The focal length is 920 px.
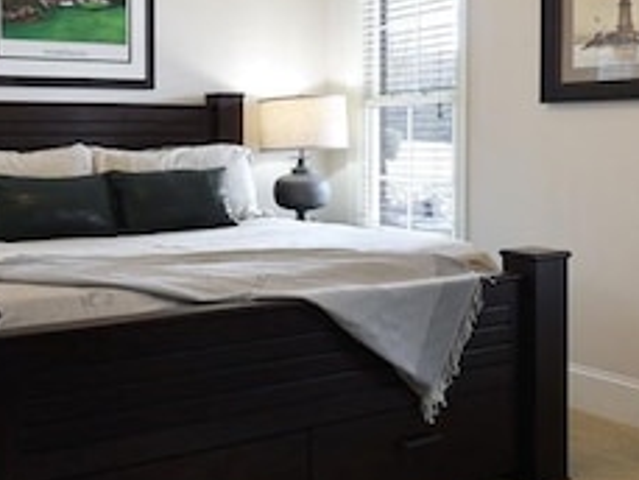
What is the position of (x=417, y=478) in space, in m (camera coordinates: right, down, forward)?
(0.27, 0.68, 2.78)

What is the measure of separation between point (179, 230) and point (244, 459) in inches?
60.5

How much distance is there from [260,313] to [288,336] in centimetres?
10

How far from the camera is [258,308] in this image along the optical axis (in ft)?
7.98

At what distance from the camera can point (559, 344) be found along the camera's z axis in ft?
9.95

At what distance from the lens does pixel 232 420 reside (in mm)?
2413

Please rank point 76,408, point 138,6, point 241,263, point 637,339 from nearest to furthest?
point 76,408
point 241,263
point 637,339
point 138,6

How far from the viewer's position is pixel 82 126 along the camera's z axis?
14.3ft

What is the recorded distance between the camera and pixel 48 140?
169 inches

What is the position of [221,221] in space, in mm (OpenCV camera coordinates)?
(-421, -85, 3926)

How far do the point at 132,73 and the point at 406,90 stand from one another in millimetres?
1418

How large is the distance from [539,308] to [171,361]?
49.7 inches

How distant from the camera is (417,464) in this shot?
2.78 m

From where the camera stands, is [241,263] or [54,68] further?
[54,68]

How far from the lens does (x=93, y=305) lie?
228cm

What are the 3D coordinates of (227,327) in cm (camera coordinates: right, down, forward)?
(-24, 22, 238)

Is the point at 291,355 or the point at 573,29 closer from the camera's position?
the point at 291,355

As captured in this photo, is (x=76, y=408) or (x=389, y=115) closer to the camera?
(x=76, y=408)

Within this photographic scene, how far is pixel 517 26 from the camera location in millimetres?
4074

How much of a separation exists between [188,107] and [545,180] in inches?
72.4

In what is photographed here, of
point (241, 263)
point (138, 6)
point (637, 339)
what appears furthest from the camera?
point (138, 6)

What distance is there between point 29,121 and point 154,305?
7.33 ft

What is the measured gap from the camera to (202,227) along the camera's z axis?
3.86 metres
